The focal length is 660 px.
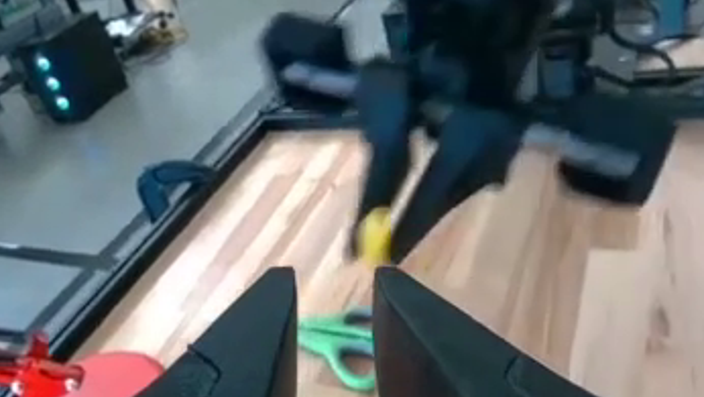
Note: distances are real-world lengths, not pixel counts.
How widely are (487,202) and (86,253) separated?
2.390 m

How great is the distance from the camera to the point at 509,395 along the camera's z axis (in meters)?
0.067

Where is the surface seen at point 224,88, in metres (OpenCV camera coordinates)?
(-0.760, -0.651, 3.845)

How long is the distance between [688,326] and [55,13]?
14.621ft

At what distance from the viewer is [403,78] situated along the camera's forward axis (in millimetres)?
312

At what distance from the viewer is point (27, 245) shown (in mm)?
2848

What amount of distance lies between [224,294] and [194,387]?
1.849 ft

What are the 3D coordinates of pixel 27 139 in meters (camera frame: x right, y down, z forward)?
(-2.058, -0.373, 3.971)

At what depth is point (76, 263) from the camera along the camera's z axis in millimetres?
2612

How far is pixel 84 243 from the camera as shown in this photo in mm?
2753

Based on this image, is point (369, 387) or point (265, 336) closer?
point (265, 336)

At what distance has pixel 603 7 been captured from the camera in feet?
2.183

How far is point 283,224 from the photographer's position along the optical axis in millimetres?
694

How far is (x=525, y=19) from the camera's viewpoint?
0.301 meters

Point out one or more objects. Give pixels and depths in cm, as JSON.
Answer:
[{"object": "green-handled scissors", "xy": [338, 351], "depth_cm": 50.8}]

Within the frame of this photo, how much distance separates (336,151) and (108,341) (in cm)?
34.8

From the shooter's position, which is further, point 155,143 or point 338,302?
point 155,143

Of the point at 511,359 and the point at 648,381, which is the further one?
the point at 648,381
